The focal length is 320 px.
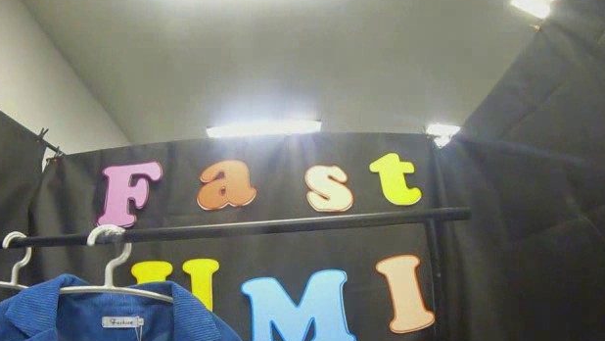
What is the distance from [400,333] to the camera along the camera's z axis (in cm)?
83.1

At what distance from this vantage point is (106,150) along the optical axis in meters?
1.218

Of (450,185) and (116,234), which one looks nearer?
(116,234)

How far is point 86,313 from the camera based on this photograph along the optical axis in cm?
27.6

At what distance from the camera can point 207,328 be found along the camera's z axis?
324 mm

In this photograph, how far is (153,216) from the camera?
3.460ft

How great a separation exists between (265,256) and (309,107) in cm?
202.3

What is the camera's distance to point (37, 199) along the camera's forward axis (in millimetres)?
1006

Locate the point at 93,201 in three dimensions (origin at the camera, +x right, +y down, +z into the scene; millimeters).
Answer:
(-833, 103, 1056)

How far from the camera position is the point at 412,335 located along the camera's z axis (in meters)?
0.827

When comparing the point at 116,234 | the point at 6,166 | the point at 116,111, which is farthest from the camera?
the point at 116,111

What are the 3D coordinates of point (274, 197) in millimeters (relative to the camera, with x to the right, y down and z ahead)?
(-101, 111, 1140)

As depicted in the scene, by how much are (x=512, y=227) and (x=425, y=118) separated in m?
2.279

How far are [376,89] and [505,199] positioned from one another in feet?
6.379

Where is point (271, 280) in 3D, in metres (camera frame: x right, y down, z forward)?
(-0.094, 0.397, 0.939)

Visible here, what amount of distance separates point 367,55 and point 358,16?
0.408 m

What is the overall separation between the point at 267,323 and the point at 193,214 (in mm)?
516

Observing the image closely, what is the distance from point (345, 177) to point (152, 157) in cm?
79.7

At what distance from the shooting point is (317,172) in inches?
48.20

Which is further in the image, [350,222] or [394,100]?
[394,100]

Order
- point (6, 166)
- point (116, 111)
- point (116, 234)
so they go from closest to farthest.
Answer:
point (116, 234) → point (6, 166) → point (116, 111)

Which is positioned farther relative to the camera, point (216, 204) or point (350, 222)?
point (216, 204)

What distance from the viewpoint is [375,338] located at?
822 mm
